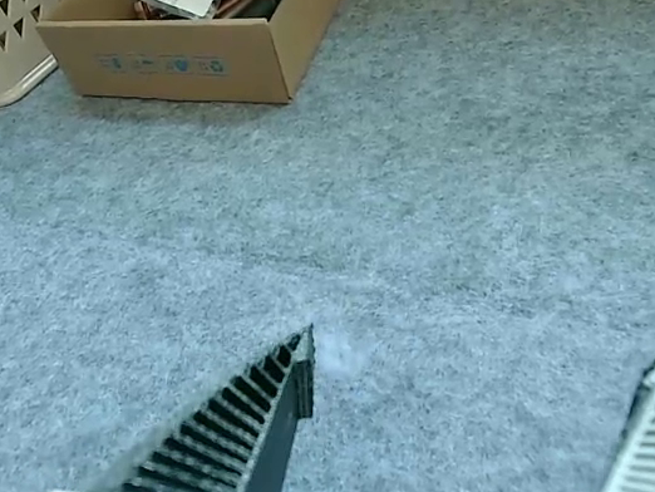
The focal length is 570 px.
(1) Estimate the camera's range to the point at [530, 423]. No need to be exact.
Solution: About 20 centimeters.
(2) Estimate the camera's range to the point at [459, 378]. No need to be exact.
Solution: About 22 centimeters.
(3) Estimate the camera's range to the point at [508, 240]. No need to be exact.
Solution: About 26 centimeters.
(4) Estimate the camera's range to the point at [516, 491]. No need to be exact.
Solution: About 19 centimeters.
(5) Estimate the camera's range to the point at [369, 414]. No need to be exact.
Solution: About 22 centimeters.
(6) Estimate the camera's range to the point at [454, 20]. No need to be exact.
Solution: About 40 centimeters.
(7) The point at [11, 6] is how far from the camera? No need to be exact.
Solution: About 45 centimeters.
